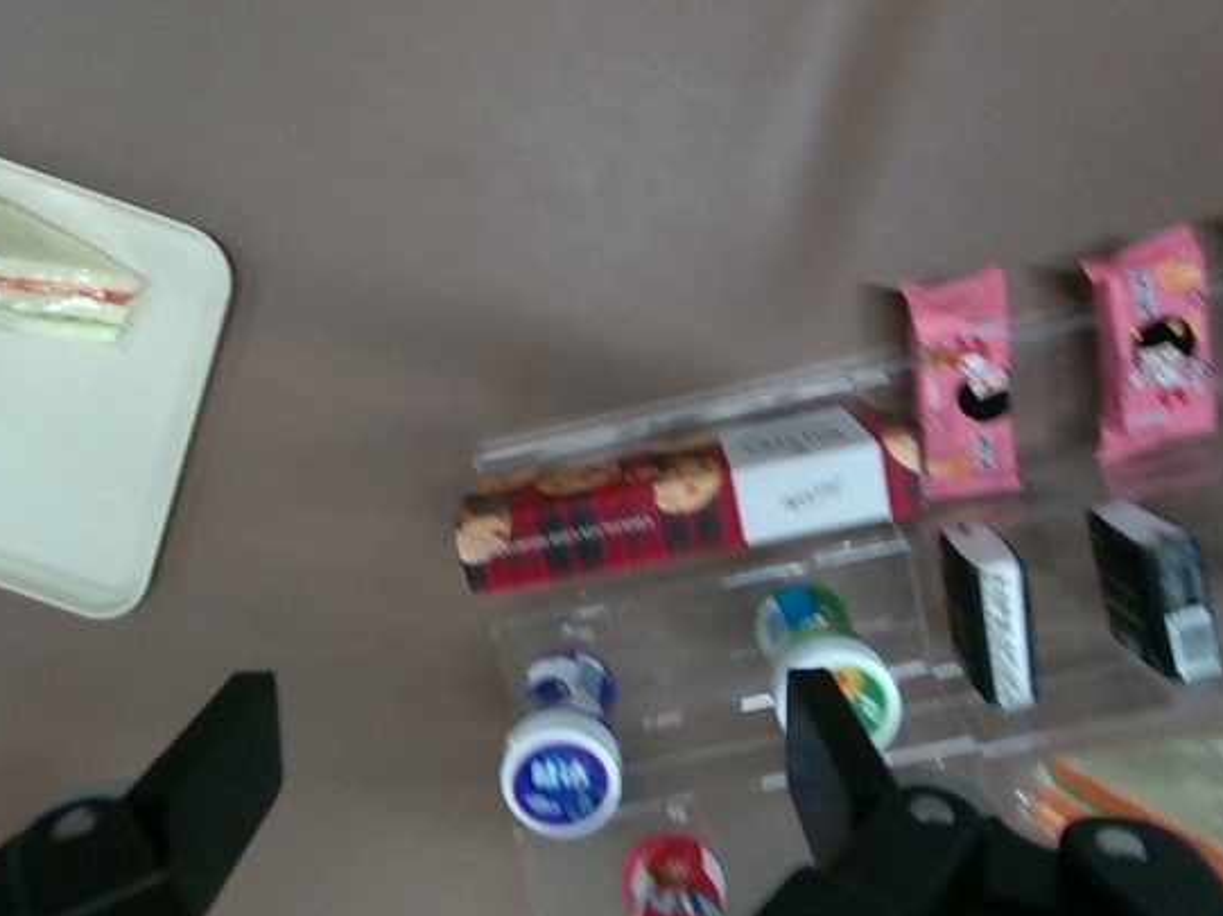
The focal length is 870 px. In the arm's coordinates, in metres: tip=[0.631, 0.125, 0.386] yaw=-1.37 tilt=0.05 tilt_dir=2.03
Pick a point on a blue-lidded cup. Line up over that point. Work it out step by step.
Blue-lidded cup: pixel (559, 772)
Where the gripper would land: (612, 376)
Offset right in the picture ≈ -0.020 m
Offset up in the picture ≈ -0.160 m
Picture right, in the arm's axes = (cos(yaw), sin(yaw)) = (cos(-1.37), sin(-1.37)) = (0.199, -0.980)
Picture up, in the arm's axes = (-sin(yaw), cos(yaw)) = (0.980, 0.199)
Move = offset right · picture right + offset up · picture up = -0.020 · (0.199, -0.980) + (-0.160) · (0.980, 0.199) = (-0.161, -0.012) m
Target = tip + move = (0.631, 0.125) + (-0.161, -0.012) = (0.470, 0.113) m
Length of the move = √((-0.161)² + (-0.012)²) = 0.161 m
Lined up before moving (within 0.02 m)? 0.161 ≥ 0.02, so no
